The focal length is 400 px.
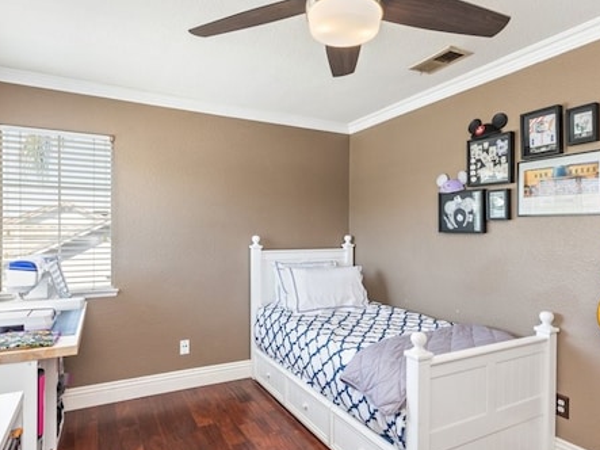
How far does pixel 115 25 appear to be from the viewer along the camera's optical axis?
2.23m

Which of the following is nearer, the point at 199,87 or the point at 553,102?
the point at 553,102

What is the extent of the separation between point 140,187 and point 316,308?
1.70 metres

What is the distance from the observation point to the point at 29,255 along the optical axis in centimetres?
293

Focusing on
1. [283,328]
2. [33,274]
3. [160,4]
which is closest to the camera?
[160,4]

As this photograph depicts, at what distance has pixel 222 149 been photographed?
3580mm

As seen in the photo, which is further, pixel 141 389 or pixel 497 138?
pixel 141 389

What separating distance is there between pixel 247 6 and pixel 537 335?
233 cm

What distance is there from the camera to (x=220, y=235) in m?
3.55

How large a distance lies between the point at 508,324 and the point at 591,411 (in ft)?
1.99

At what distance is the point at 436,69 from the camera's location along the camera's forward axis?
2702 mm

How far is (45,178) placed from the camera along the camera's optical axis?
9.87 feet

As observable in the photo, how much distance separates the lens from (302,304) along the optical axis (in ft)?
10.6

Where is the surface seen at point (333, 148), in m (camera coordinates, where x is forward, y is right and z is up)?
(4.11, 0.35, 0.77)

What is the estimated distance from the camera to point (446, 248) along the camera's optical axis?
3008mm

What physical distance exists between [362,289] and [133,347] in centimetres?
191

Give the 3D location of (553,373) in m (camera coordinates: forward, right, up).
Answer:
(2.22, 1.44, -0.84)

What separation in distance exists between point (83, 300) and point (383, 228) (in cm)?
246

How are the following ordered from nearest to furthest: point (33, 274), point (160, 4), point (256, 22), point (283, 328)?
point (256, 22), point (160, 4), point (33, 274), point (283, 328)

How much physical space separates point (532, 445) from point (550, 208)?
1333 millimetres

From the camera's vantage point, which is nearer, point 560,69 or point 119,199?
point 560,69

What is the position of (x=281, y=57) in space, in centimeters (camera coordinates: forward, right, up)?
(259, -12, 105)

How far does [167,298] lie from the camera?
3334 millimetres
